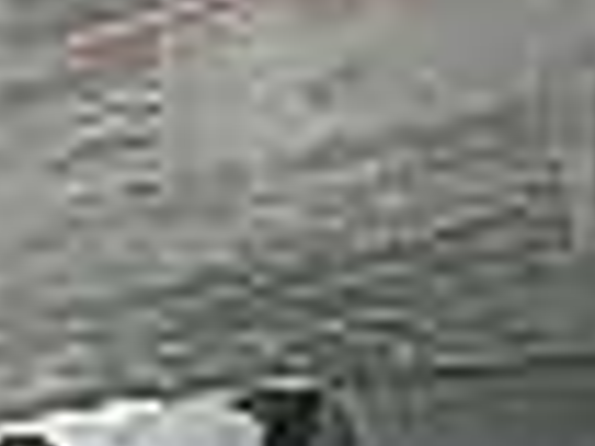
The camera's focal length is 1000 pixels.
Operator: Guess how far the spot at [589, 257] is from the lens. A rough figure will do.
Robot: Depth: 72 cm.
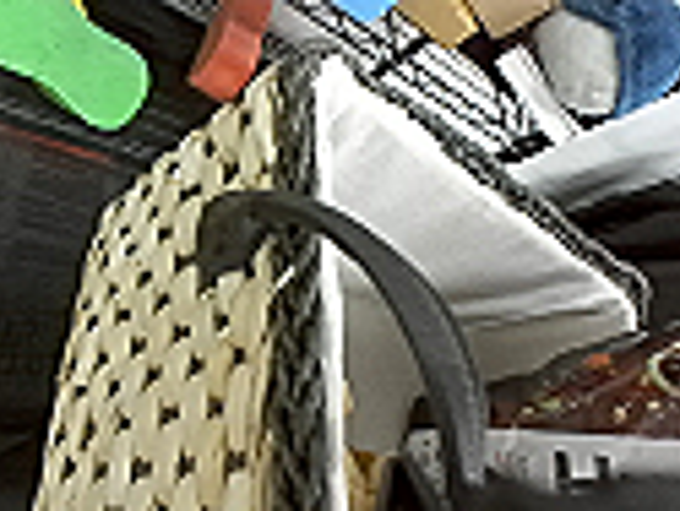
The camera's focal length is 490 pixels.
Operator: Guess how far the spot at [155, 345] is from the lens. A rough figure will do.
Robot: Depth: 16 cm.
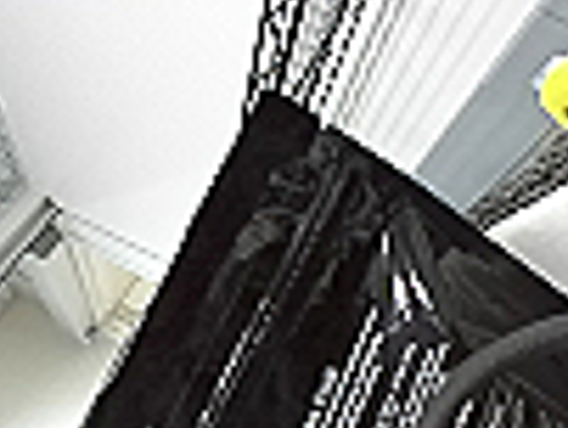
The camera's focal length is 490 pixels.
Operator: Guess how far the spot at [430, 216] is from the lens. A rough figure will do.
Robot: Depth: 20 cm.
